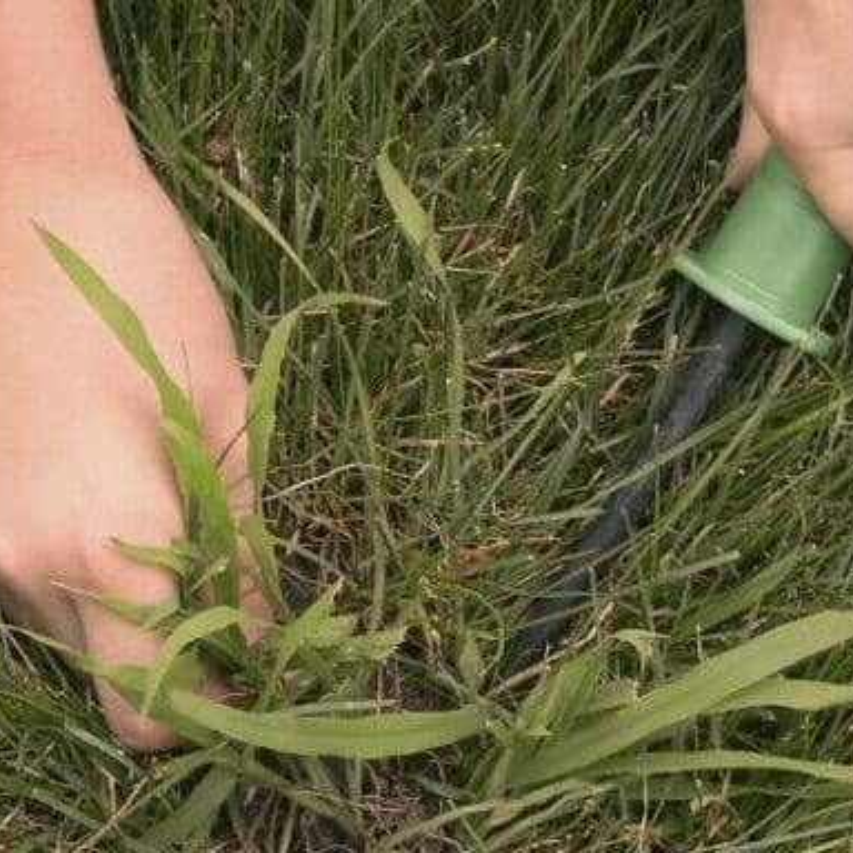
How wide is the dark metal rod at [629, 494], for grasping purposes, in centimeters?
0.8 cm

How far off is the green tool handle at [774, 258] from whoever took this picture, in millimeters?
736 mm

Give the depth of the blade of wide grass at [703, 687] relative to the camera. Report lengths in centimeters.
69.5 cm

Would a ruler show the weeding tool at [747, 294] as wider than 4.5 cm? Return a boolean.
false

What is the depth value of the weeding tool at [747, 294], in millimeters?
742 mm

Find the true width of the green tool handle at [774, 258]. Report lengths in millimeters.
42 mm

